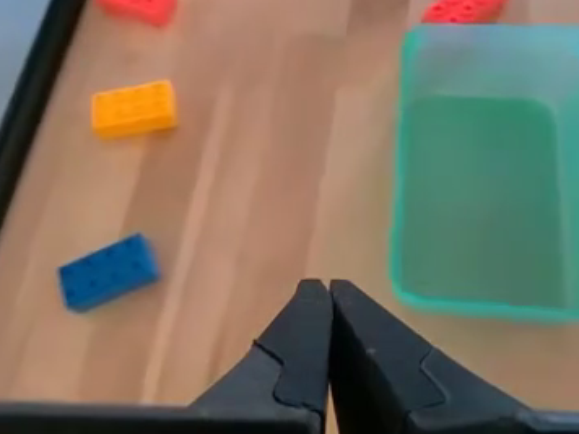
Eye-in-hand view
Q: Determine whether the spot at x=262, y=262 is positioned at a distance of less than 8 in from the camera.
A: No.
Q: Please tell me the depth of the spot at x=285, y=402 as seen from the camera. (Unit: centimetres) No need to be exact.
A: 6 cm.
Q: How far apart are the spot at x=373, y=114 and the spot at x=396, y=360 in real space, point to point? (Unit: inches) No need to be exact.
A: 14 in.
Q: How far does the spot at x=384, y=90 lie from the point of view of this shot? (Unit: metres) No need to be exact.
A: 0.41 m.
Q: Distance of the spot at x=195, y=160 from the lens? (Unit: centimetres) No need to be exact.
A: 41 cm.
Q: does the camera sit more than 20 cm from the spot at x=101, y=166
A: Yes.
